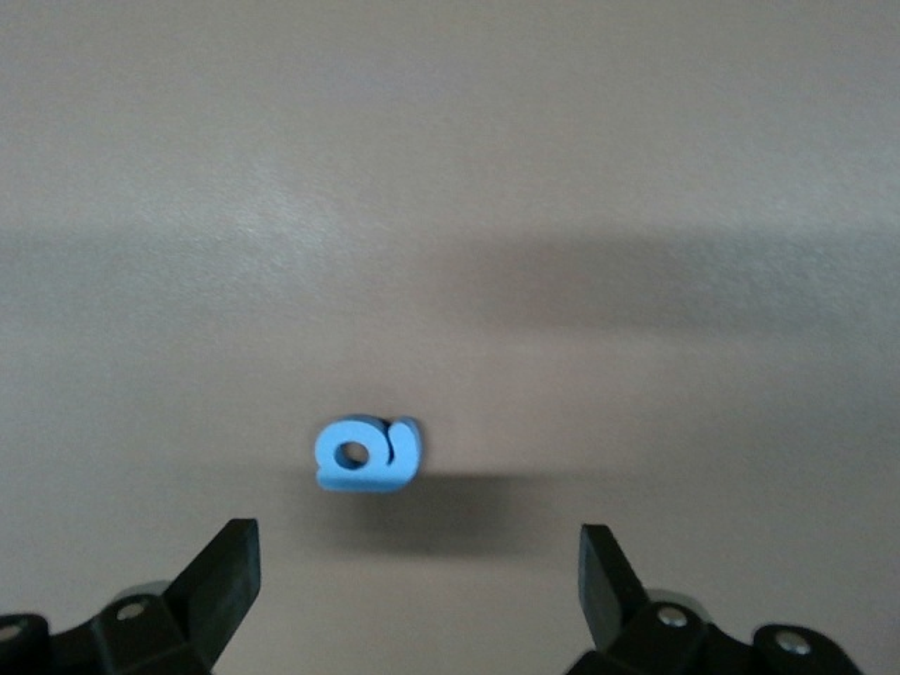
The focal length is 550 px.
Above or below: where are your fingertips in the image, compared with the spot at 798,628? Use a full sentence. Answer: The fingertips appear above the spot at 798,628 in the image.
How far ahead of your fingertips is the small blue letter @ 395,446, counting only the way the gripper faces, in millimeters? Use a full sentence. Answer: Looking down the gripper's axis, the fingertips are behind the small blue letter @ 395,446 by 16 mm.
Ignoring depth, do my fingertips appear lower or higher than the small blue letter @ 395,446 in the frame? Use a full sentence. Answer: The fingertips are lower in the frame.
